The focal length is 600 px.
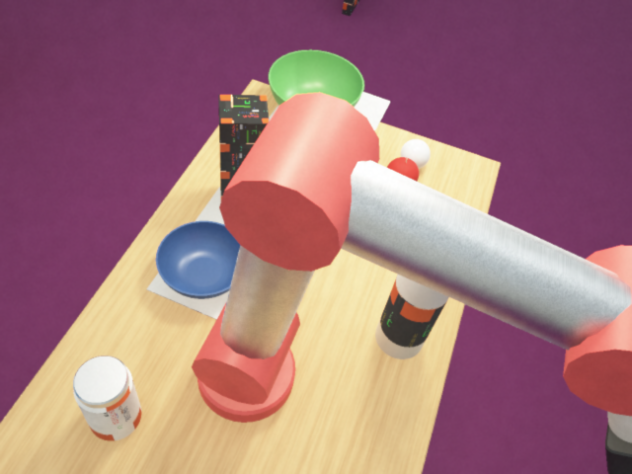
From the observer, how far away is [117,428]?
2.502ft

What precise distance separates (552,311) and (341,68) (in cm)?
86.5

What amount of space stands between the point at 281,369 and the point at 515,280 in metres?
0.436

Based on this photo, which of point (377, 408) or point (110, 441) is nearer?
point (110, 441)

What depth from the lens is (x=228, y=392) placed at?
2.573ft

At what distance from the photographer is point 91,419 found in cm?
73.6

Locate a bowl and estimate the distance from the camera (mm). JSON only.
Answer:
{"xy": [197, 259], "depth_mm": 980}

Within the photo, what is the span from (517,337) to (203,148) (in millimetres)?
1372

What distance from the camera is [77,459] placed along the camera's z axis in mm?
778

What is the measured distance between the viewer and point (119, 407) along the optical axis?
726 mm

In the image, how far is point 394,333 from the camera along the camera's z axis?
0.871 meters

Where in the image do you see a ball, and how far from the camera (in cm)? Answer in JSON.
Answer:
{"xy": [416, 152], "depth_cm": 112.7}

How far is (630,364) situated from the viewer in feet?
1.608

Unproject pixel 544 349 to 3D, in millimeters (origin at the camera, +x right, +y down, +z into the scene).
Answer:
(770, 377, 2030)

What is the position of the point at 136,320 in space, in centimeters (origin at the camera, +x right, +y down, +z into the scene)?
(-27.0, 12.6, 90.8)

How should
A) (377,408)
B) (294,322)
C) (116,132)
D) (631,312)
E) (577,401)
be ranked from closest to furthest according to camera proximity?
1. (631,312)
2. (294,322)
3. (377,408)
4. (577,401)
5. (116,132)

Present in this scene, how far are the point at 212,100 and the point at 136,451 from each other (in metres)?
2.018

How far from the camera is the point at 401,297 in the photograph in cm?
81.1

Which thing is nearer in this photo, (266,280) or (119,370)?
(266,280)

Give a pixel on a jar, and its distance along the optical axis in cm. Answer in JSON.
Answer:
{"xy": [107, 397], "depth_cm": 70.7}
